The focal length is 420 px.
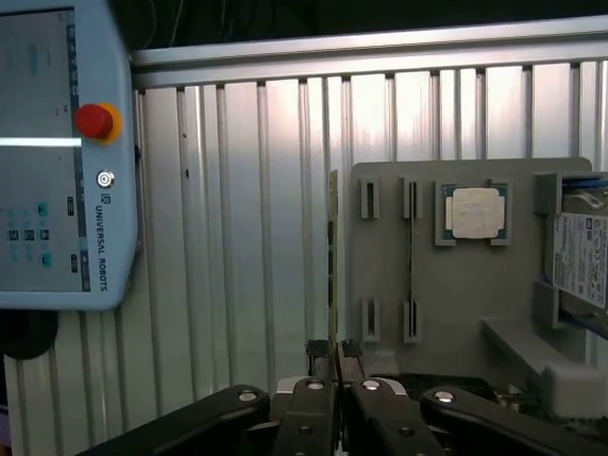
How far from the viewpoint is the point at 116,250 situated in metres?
0.382

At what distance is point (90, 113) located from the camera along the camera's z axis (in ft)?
1.167

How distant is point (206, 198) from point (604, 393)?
342 mm

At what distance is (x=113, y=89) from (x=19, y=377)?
0.328 metres

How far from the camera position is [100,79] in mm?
370

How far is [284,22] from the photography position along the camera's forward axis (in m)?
1.184

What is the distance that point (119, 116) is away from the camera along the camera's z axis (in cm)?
37.2

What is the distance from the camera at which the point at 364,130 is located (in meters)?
0.386

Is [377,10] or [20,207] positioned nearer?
[20,207]

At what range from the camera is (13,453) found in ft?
1.491

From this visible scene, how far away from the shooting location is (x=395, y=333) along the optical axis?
38.7 cm

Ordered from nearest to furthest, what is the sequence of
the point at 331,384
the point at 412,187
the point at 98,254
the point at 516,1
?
the point at 331,384 < the point at 412,187 < the point at 98,254 < the point at 516,1

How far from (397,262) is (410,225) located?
0.118 feet

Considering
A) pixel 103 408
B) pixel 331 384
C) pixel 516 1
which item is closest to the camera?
pixel 331 384

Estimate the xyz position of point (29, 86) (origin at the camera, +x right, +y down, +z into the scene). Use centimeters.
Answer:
(-25.5, -13.1, 38.3)

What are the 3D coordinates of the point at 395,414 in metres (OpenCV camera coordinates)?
(0.020, 0.041, 0.092)

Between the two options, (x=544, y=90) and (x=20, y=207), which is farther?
(x=20, y=207)

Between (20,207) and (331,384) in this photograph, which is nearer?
(331,384)

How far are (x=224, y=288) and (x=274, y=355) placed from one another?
0.270ft

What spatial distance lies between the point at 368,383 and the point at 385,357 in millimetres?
289

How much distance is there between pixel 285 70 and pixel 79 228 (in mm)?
243

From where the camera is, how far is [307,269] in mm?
401

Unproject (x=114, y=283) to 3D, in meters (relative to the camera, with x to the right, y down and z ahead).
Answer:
(-0.175, 0.051, 0.385)
